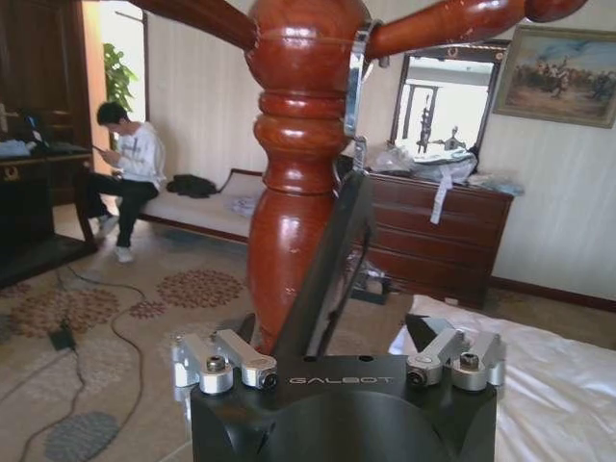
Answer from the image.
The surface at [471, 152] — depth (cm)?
That's 300.2 centimetres.
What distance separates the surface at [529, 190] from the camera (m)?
Approximately 3.008 metres.
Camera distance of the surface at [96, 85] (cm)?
I'd say 399.9 centimetres.
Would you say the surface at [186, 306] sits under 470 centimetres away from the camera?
Yep.
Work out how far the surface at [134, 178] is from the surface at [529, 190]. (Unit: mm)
Around 3185 millimetres, point to point.
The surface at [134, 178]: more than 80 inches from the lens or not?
Yep.
